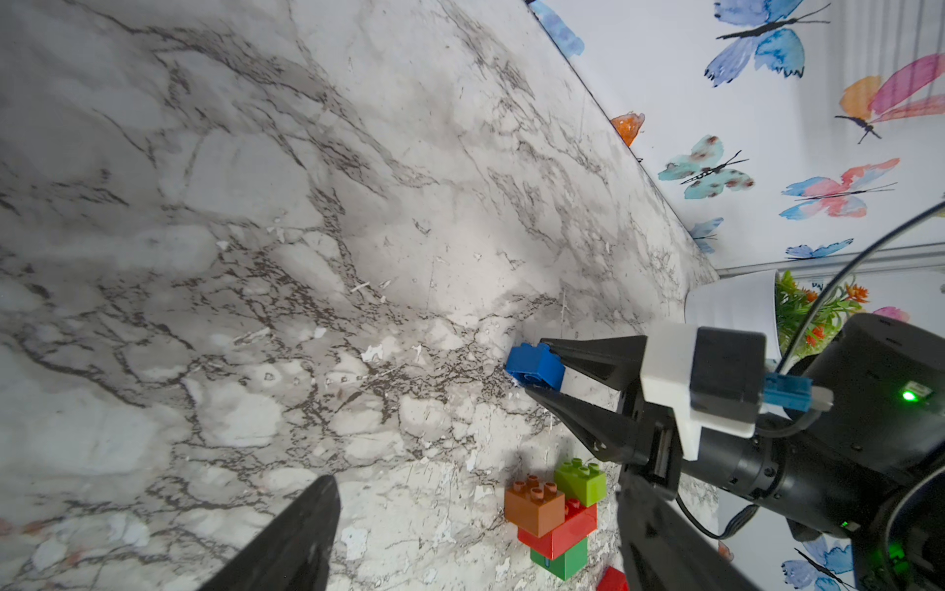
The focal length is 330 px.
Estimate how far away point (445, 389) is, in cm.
22.0
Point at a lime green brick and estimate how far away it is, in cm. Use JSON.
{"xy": [582, 481], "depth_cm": 26.7}
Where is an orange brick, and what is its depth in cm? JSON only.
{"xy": [533, 499], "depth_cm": 23.4}
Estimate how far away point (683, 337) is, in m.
0.142
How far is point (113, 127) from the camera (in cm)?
12.5
